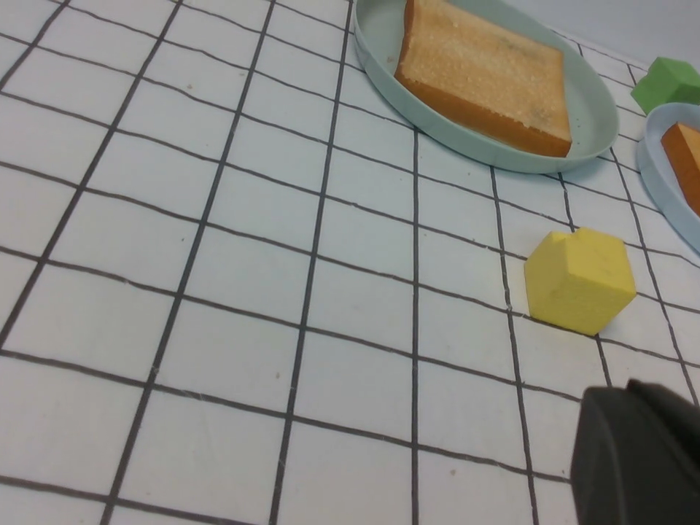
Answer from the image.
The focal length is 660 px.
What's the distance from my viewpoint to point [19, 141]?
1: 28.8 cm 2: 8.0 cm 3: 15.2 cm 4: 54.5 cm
1: 28.8 cm
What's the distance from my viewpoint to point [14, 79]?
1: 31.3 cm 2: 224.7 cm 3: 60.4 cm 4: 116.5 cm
1: 31.3 cm
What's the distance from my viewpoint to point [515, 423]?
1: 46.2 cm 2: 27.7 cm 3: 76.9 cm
2: 27.7 cm
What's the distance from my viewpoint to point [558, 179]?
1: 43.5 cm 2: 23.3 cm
1: 43.5 cm
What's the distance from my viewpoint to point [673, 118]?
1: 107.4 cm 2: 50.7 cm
2: 50.7 cm
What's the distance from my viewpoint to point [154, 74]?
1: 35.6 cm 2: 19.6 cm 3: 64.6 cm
1: 35.6 cm
